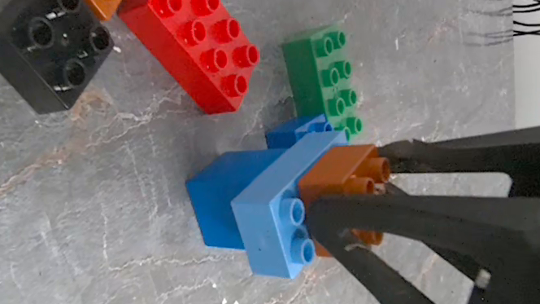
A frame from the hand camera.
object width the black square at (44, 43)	3.5 cm
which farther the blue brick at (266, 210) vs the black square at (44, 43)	the blue brick
